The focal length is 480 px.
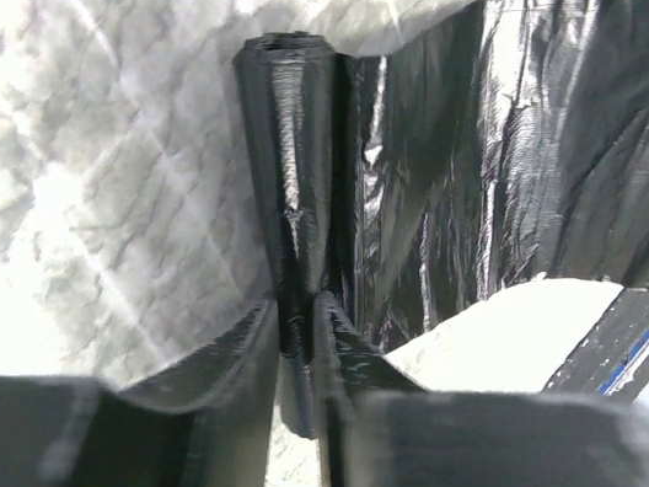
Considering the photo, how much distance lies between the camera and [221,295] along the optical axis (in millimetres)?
142

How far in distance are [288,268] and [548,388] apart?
0.218 metres

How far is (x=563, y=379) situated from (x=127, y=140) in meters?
0.275

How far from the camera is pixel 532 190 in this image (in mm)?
186

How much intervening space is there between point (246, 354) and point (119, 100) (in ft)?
0.211

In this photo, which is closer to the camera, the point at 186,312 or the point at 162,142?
the point at 162,142

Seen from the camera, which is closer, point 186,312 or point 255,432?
point 255,432

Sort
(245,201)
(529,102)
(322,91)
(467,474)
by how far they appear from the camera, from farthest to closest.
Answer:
(529,102)
(245,201)
(322,91)
(467,474)

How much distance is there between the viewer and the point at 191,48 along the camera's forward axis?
4.36 inches

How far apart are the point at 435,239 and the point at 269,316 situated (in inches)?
3.05

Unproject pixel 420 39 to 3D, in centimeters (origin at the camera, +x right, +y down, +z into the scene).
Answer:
(2.8, -6.0, 14.1)

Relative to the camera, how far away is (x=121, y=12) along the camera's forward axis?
0.101 metres

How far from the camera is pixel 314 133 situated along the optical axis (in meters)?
0.114

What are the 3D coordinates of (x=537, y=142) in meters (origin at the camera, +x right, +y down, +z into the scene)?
(0.079, -0.037, 0.178)

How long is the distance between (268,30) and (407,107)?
48 millimetres

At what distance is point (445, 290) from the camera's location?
18.4cm

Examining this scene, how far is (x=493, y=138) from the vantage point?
168mm

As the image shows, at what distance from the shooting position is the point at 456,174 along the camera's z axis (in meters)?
0.165

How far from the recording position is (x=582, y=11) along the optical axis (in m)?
0.165

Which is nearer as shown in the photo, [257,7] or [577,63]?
[257,7]

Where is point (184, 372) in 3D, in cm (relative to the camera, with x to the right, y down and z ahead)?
(-2.4, 2.2, 8.2)

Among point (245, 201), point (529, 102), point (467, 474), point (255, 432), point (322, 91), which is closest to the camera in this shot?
point (467, 474)

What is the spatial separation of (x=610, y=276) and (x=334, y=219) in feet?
0.481
